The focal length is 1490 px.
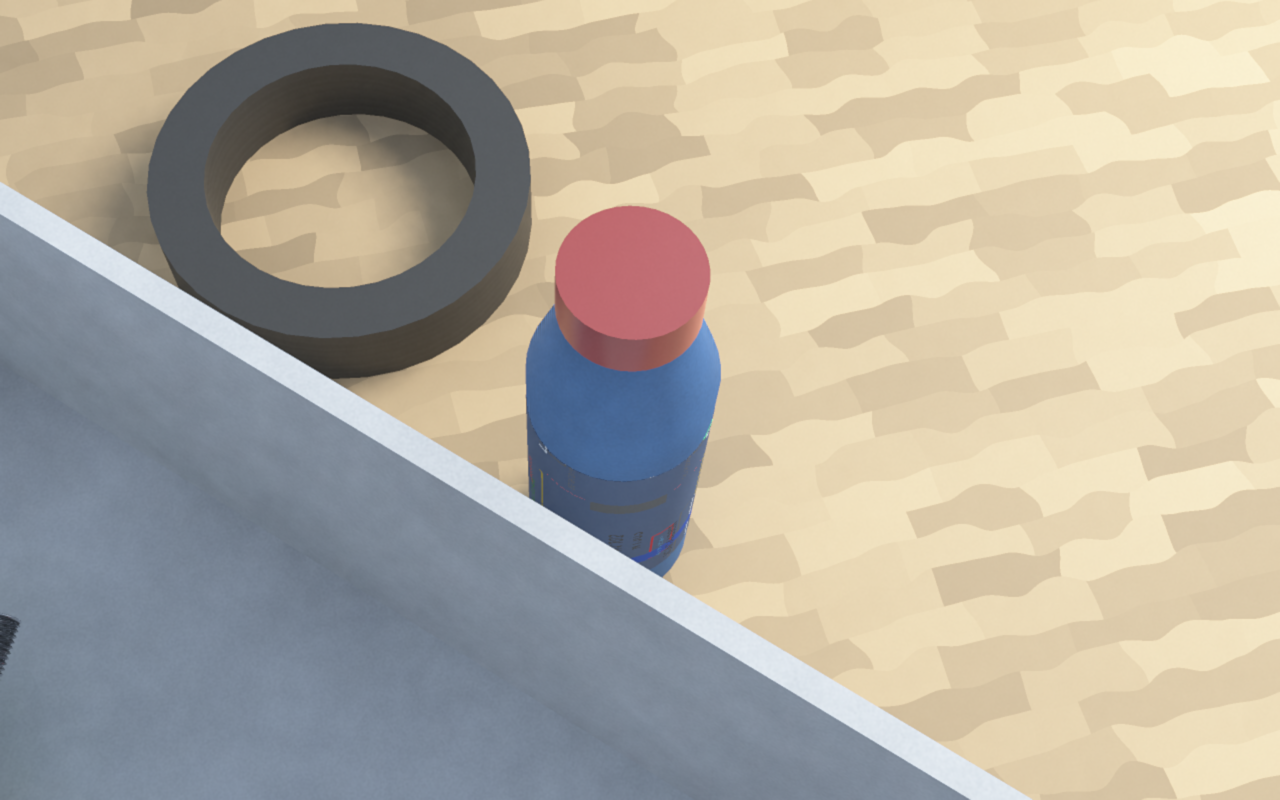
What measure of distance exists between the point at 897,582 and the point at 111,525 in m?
0.209

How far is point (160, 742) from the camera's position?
36.8 centimetres

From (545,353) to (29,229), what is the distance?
0.346 ft

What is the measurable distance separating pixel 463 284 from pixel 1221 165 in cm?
24.3

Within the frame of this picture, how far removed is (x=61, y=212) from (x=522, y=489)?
16.2 centimetres

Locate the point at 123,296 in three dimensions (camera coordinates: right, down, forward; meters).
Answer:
(-0.103, -0.021, 0.296)

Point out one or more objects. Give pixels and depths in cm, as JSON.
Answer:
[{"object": "bottle", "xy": [624, 383], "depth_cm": 29.7}]

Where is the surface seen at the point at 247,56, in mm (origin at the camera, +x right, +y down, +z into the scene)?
(-115, -101, 437)

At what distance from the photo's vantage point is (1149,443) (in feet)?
1.389

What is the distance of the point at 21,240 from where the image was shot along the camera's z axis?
30.4 centimetres

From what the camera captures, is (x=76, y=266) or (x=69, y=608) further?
(x=69, y=608)

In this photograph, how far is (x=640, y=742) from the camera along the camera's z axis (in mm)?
353

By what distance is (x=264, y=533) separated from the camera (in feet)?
1.293

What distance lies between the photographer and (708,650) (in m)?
0.270

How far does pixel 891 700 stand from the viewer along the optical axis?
386mm

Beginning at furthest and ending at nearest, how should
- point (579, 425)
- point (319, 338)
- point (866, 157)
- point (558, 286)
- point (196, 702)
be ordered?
point (866, 157) → point (319, 338) → point (196, 702) → point (579, 425) → point (558, 286)

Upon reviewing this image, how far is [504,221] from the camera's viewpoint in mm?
416

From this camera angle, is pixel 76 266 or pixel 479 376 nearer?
pixel 76 266
